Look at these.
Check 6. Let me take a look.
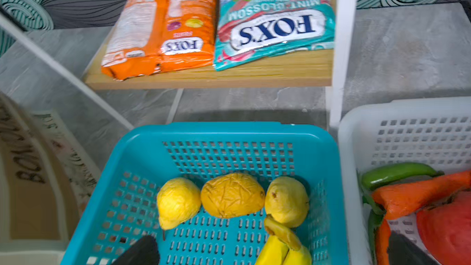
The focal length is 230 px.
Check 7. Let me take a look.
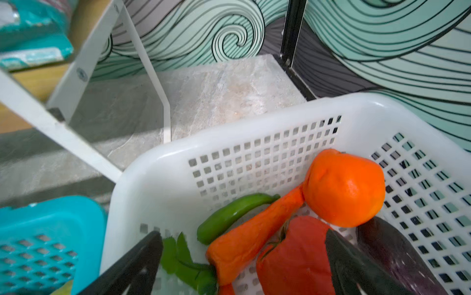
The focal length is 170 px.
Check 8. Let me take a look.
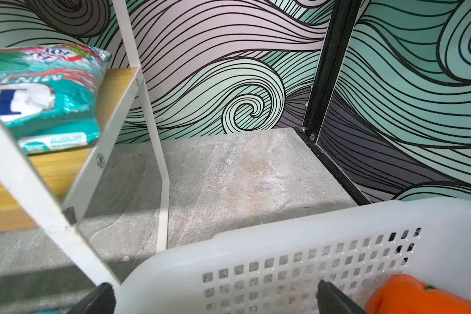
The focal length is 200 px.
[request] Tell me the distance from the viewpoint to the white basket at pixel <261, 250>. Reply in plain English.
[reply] From the viewpoint of this photo, the white basket at pixel <261, 250> is 4.9 inches away.
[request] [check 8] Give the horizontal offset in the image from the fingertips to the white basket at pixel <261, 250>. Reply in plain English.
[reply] Centering the tool tip on the white basket at pixel <261, 250> calls for a sideways translation of 1.2 inches to the right.
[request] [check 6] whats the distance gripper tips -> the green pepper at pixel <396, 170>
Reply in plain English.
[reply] The Euclidean distance from the gripper fingertips to the green pepper at pixel <396, 170> is 9.7 inches.
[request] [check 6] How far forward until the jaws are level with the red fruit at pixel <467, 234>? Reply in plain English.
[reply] The approach-axis offset between the TCP and the red fruit at pixel <467, 234> is 3.1 inches.
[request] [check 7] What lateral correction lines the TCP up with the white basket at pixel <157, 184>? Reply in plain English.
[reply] The side offset from the fingertips to the white basket at pixel <157, 184> works out to 2.5 inches to the left.
